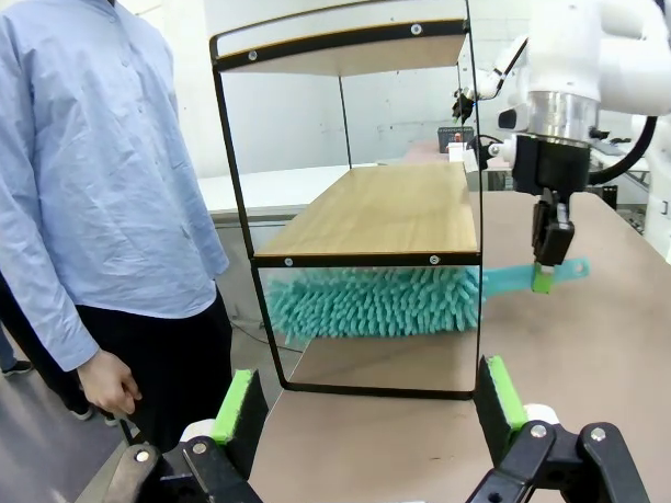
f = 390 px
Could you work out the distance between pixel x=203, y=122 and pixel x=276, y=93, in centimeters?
71.3 cm
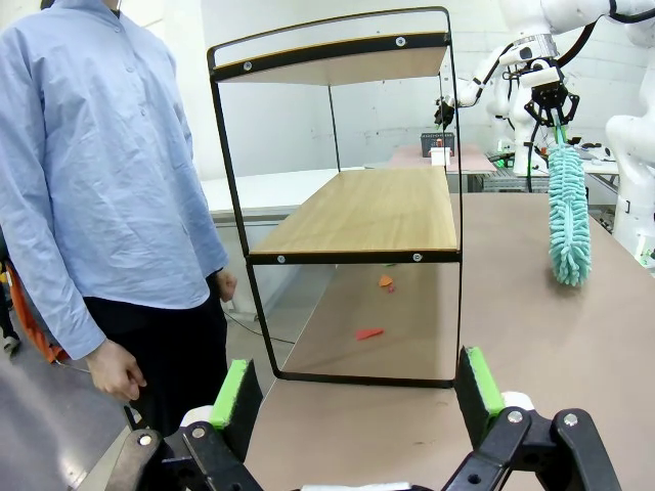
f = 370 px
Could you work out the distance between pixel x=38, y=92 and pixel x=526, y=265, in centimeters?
81.5 cm
